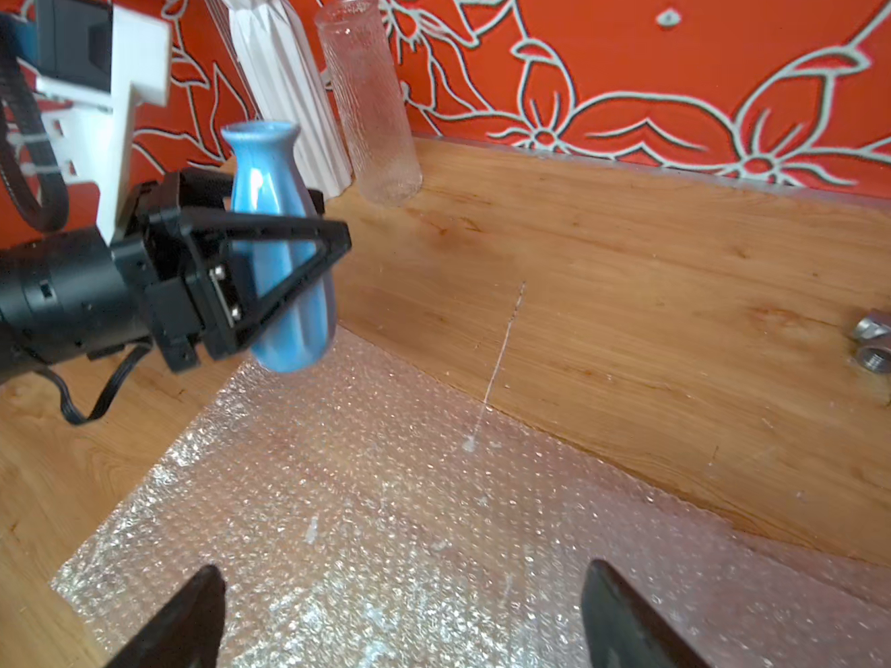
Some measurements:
Q: Measure the sideways offset of the blue vase at (255, 188) from the jaws.
A) 8cm left
B) 8cm right
A: A)
Q: What vertical jog, in the gripper's own frame, puts the fingertips in line with the blue vase at (255, 188)?
A) 4cm up
B) 4cm down
A: A)
